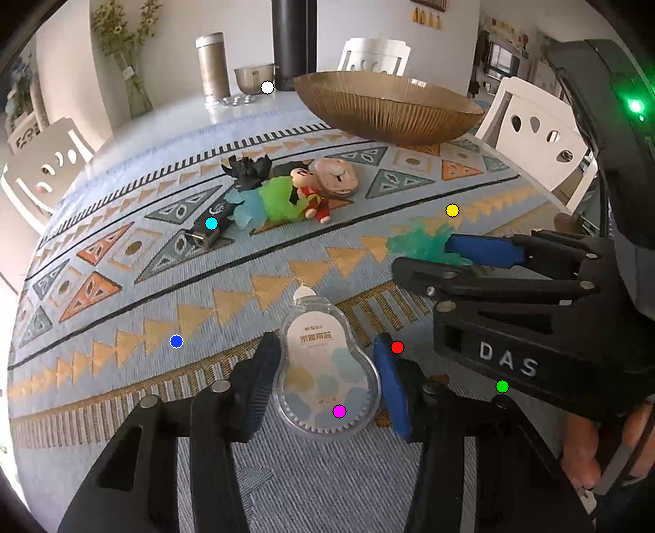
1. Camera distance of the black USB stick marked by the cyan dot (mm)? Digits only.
168
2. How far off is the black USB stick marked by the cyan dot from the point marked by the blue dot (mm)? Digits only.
88
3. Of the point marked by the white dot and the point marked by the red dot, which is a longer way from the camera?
point marked by the white dot
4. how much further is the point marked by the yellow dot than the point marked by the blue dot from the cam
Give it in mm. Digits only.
74
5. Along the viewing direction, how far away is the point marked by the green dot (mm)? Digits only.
107
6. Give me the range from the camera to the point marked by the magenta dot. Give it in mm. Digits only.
93
